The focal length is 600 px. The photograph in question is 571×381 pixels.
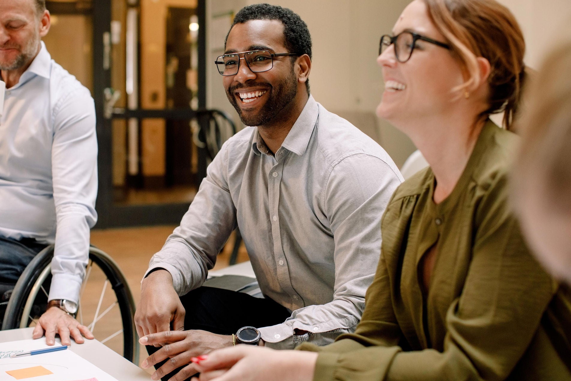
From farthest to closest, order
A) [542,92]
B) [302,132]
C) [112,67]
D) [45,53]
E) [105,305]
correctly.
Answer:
[112,67], [105,305], [45,53], [302,132], [542,92]

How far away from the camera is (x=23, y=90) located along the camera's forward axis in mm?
1946

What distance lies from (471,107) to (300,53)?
0.82 metres

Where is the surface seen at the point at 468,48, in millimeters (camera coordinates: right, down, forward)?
(258, -200, 838)

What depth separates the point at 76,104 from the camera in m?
1.95

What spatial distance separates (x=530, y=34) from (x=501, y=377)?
361 cm

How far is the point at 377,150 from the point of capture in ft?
4.73

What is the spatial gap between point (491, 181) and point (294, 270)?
30.3 inches

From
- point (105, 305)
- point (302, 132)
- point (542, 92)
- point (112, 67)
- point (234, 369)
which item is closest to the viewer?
point (542, 92)

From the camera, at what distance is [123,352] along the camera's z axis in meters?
2.12

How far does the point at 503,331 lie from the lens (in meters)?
0.76

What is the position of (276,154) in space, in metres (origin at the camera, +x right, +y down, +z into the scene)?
(-0.02, -0.09, 1.50)

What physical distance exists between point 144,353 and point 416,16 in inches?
88.2

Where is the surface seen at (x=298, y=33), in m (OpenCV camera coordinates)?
(0.04, -0.43, 1.62)

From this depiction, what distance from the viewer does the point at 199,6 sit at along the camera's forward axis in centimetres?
575

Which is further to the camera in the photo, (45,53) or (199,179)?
(199,179)

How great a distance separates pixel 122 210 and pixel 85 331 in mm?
4277

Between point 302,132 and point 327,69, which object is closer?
point 302,132

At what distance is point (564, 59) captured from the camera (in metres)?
0.42

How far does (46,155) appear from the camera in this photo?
6.30ft

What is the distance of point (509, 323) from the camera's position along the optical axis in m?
0.76

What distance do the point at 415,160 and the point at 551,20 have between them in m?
1.76

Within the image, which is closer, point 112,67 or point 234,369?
point 234,369
